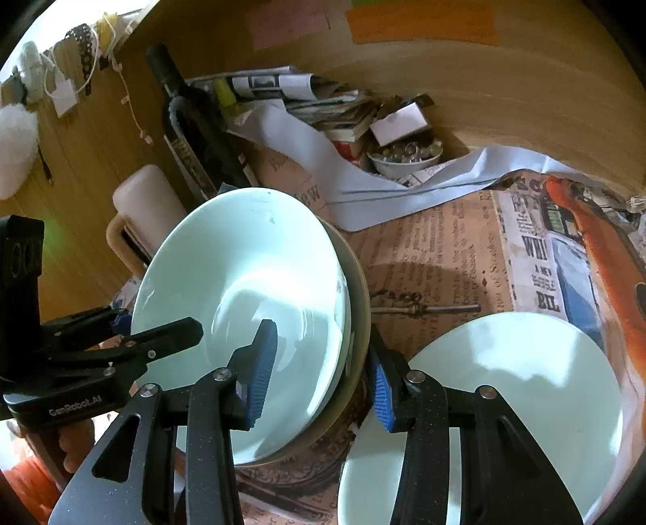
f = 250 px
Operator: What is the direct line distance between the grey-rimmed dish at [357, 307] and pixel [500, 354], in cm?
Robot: 10 centimeters
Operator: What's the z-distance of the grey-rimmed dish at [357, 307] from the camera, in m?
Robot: 0.10 meters
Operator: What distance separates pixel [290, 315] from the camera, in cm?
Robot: 14 centimeters
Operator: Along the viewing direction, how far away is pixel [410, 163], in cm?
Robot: 27 centimeters
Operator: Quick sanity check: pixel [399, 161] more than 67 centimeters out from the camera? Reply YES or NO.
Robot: NO
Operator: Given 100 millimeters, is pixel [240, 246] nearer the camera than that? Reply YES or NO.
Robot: NO
